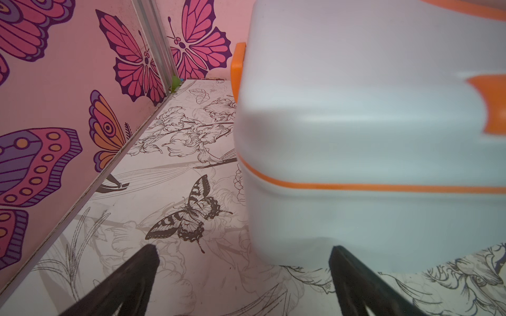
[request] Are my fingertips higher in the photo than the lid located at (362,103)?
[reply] no
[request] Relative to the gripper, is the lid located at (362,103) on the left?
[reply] no
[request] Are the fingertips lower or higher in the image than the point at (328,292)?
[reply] higher
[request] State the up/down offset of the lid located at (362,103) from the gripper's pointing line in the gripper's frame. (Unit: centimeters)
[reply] up 7.6
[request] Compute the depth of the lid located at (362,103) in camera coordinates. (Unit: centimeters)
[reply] 6.0
